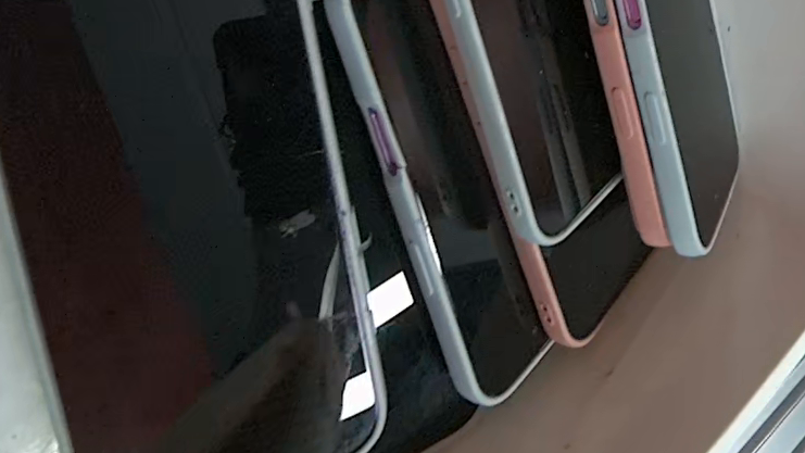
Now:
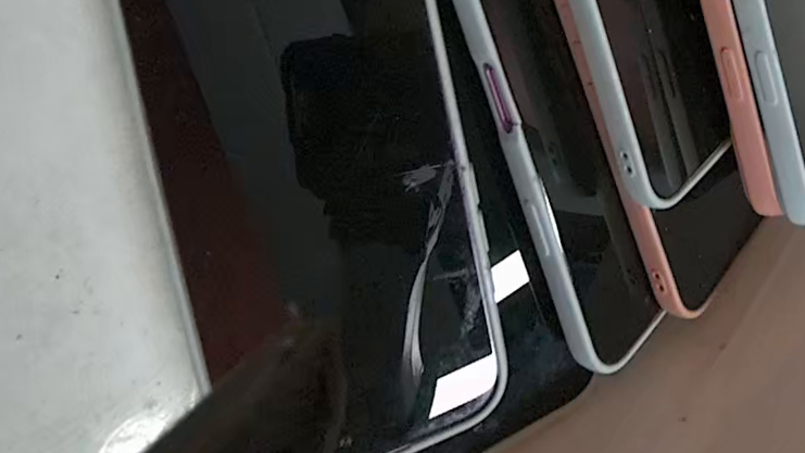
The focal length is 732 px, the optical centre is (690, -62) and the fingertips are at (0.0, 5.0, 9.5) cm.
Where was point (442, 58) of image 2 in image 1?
[324, 101]
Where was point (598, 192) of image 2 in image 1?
[488, 227]
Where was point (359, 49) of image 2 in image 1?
[233, 93]
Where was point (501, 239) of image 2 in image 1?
[384, 279]
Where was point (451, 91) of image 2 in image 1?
[332, 135]
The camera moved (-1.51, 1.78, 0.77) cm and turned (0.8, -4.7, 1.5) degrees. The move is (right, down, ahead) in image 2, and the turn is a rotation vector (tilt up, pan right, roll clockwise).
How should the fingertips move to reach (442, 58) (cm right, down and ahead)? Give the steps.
Same point in image 1: (324, 101)
Lens distortion: small
Corrected for the turn = (324, 101) rotated by (-0.8, 4.7, -1.5) degrees = (400, 114)
Parallax in y = 114 − 58 = 56 px
Pixels from centre = 114 − (-62) = 176 px
Depth = (focal length × move down − pixels from centre × move ahead) / parallax = (732 × 1.78 − 176 × 0.77) / 56 = (1302.96 − 135.52) / 56 = 1167.44 / 56 = 20.8 cm
Right of the camera ≈ -7.0 cm
Down from the camera ≈ 3.2 cm
Offset = (right, down, depth) − fingertips = (-7.0, 3.2, 20.8) − (0.0, 5.0, 9.5) = (-7.0, -1.8, 11.3) cm
Between the fingers? no
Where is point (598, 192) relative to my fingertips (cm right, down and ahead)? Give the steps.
Same point in image 1: (488, 227)
Lens distortion: small
Corrected for the turn = (488, 227) rotated by (-0.8, 4.7, -1.5) degrees = (558, 238)
Parallax in y = 238 − 192 = 46 px
Pixels from centre = 238 − (-62) = 300 px
Depth = (focal length × move down − pixels from centre × move ahead) / parallax = (732 × 1.78 − 300 × 0.77) / 46 = (1302.96 − 231) / 46 = 1071.96 / 46 = 23.3 cm
Right of the camera ≈ -2.9 cm
Down from the camera ≈ 7.6 cm
Offset = (right, down, depth) − fingertips = (-2.9, 7.6, 23.3) − (0.0, 5.0, 9.5) = (-2.9, 2.6, 13.8) cm
Between the fingers? no
